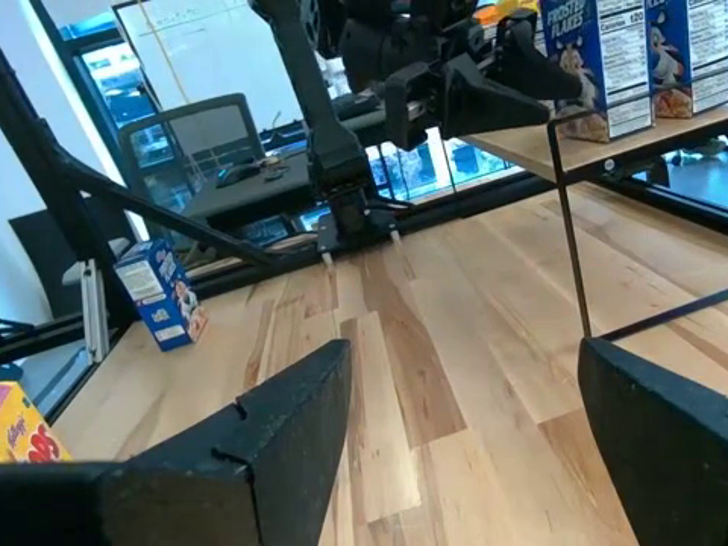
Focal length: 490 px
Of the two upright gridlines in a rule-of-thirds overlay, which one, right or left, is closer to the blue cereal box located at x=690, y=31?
Right.

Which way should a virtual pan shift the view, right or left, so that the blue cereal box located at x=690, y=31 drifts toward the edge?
Left.

